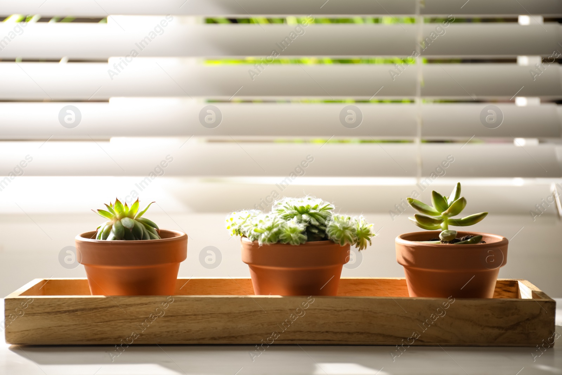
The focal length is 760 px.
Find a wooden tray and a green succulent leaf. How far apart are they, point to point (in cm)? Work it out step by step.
Wooden tray: at (280, 317), depth ≈ 59.7 cm
Green succulent leaf: at (468, 220), depth ≈ 62.1 cm
Difference in the image plane ≈ 17.0 cm
Depth difference = 62.1 - 59.7 = 2.4 cm
Straight-line distance = √(difference in the image plane² + depth difference²) = √(17.0² + 2.4²) = 17.2 cm
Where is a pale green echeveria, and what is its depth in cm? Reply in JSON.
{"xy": [445, 214], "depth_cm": 62.4}
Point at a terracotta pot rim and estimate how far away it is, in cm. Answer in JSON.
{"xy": [440, 246], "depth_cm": 60.0}
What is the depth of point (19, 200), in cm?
74.2
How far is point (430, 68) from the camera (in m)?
0.72
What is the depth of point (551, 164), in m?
0.72
